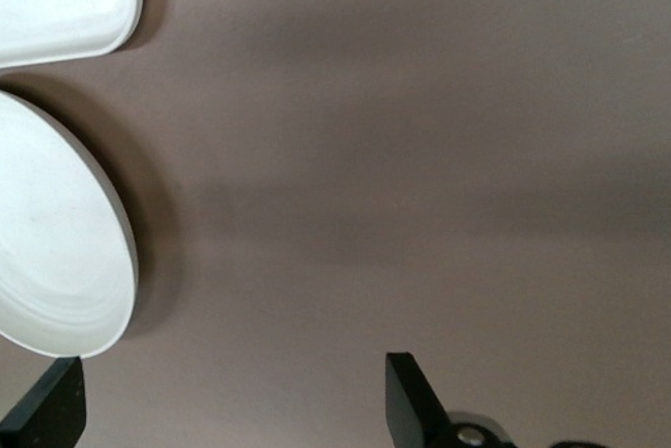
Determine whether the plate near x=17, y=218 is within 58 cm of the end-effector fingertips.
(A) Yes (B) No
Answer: (A) Yes
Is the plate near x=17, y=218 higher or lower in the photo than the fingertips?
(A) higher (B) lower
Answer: (A) higher
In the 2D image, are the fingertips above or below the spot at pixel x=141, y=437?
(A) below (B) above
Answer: (B) above
